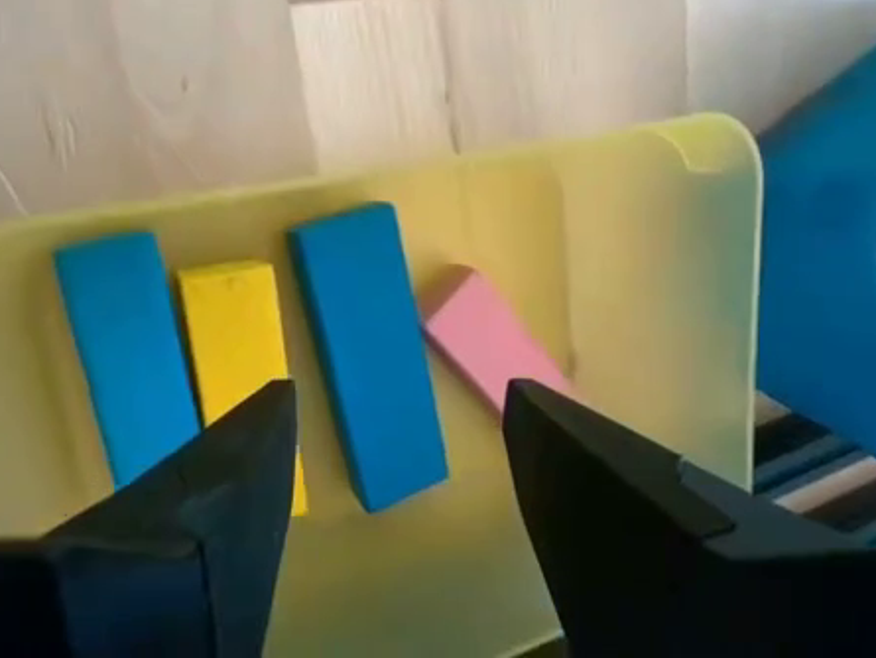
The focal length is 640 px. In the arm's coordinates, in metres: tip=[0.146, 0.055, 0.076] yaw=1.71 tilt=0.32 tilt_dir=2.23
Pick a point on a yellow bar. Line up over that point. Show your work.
Yellow bar: pixel (237, 343)
Spot straight below the gripper: (308, 315)
Error right in the picture ≈ -0.021 m
Error up in the picture ≈ -0.005 m
Picture right, in the arm's axes = (cos(yaw), sin(yaw)) = (cos(1.71), sin(1.71)) = (-0.139, 0.990)
Picture up, in the arm's axes = (-sin(yaw), cos(yaw)) = (-0.990, -0.139)
Move = error right × picture right + error up × picture up = -0.021 × (-0.139, 0.990) + (-0.005) × (-0.990, -0.139) = (0.008, -0.020) m
Target = tip + move = (0.146, 0.055) + (0.008, -0.020) = (0.154, 0.035) m
Distance to move = √(0.008² + (-0.020)²) = 0.022 m
Lined up already (within 0.02 m)? 0.022 ≥ 0.02, so no
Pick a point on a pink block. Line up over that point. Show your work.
Pink block: pixel (487, 343)
Spot straight below the gripper: (308, 315)
Error right in the picture ≈ 0.060 m
Error up in the picture ≈ -0.014 m
Picture right, in the arm's axes = (cos(yaw), sin(yaw)) = (cos(1.71), sin(1.71)) = (-0.139, 0.990)
Picture up, in the arm's axes = (-sin(yaw), cos(yaw)) = (-0.990, -0.139)
Move = error right × picture right + error up × picture up = 0.060 × (-0.139, 0.990) + (-0.014) × (-0.990, -0.139) = (0.006, 0.061) m
Target = tip + move = (0.146, 0.055) + (0.006, 0.061) = (0.152, 0.116) m
Distance to move = √(0.006² + 0.061²) = 0.061 m
Lined up already (within 0.02 m)? 0.061 ≥ 0.02, so no
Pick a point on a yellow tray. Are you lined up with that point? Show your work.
Yellow tray: pixel (646, 205)
Spot straight below the gripper: (308, 315)
Error right in the picture ≈ 0.128 m
Error up in the picture ≈ 0.027 m
Picture right, in the arm's axes = (cos(yaw), sin(yaw)) = (cos(1.71), sin(1.71)) = (-0.139, 0.990)
Picture up, in the arm's axes = (-sin(yaw), cos(yaw)) = (-0.990, -0.139)
Move = error right × picture right + error up × picture up = 0.128 × (-0.139, 0.990) + 0.027 × (-0.990, -0.139) = (-0.045, 0.123) m
Target = tip + move = (0.146, 0.055) + (-0.045, 0.123) = (0.101, 0.178) m
Distance to move = √((-0.045)² + 0.123²) = 0.131 m
Lined up (within 0.02 m)? 0.131 ≥ 0.02, so no
